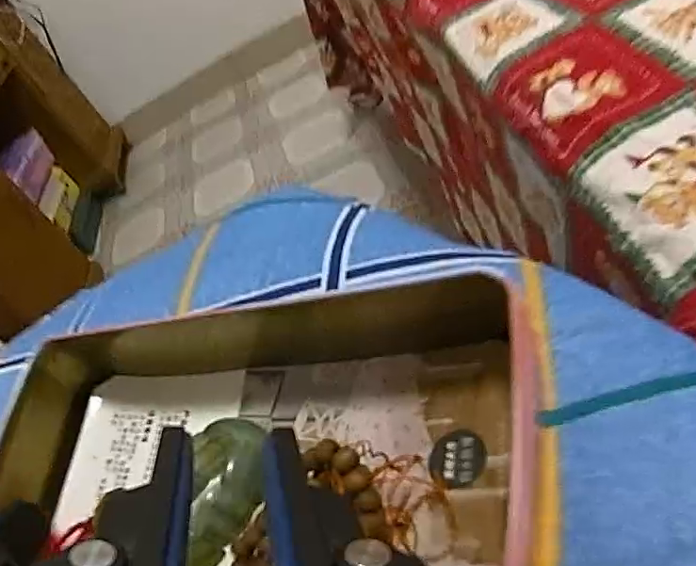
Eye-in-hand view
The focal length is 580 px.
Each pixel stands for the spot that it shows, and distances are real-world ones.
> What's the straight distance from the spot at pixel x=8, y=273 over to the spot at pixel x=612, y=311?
118.7 centimeters
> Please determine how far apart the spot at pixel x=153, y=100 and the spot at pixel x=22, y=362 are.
192.4 centimeters
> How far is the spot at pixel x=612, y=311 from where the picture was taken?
18.1 centimeters
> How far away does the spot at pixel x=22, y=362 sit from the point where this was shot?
30.4 centimeters
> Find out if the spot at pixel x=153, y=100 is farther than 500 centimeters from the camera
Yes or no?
no
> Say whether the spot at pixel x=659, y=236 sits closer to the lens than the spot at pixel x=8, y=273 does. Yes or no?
yes
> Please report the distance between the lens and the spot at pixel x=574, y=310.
18.7 centimeters
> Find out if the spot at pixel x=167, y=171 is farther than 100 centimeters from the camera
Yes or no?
yes
